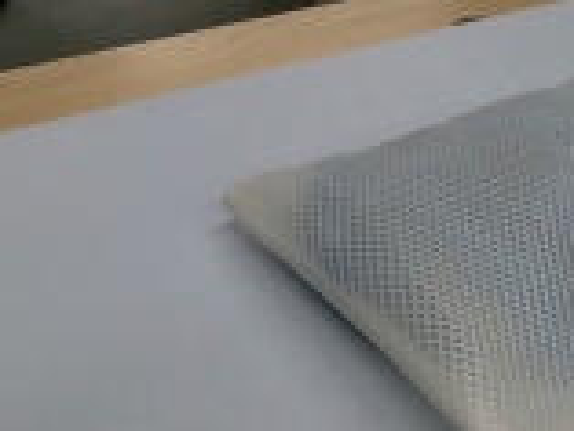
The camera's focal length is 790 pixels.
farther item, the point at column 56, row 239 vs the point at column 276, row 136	The point at column 276, row 136.
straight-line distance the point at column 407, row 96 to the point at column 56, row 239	23 centimetres.
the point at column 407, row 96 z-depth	49 centimetres.
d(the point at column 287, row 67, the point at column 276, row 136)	8 centimetres.
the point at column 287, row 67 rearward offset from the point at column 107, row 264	16 centimetres.
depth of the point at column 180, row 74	51 centimetres.
